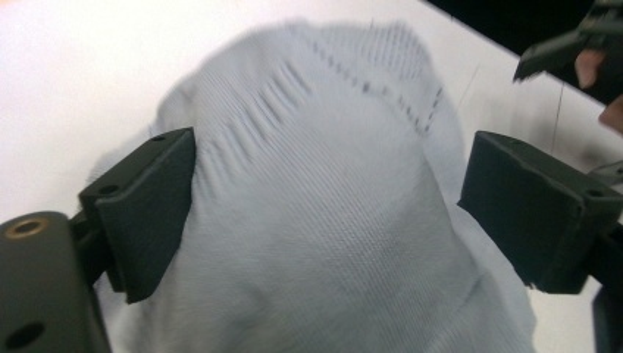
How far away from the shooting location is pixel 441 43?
1.109 ft

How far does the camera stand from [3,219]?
140mm

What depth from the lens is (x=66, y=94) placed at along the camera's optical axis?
18.1 cm

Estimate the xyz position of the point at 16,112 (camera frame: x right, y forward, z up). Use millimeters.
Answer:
(-156, 167, 34)

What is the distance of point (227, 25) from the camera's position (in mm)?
254

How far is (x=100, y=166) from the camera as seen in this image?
0.164 meters

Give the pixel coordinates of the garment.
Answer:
(323, 221)

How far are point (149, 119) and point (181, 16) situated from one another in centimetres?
10.6

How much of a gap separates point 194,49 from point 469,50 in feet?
0.940

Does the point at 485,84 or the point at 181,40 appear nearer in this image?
the point at 181,40

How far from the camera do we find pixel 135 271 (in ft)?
0.231

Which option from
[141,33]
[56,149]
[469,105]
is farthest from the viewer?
[469,105]

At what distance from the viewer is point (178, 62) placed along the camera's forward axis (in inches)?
8.59

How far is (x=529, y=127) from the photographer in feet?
0.973

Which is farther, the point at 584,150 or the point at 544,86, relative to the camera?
the point at 544,86

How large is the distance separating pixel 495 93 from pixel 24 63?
0.373 m

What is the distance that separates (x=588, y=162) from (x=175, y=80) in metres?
0.354

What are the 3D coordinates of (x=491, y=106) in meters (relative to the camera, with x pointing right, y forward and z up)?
(0.169, 0.299, 0.066)
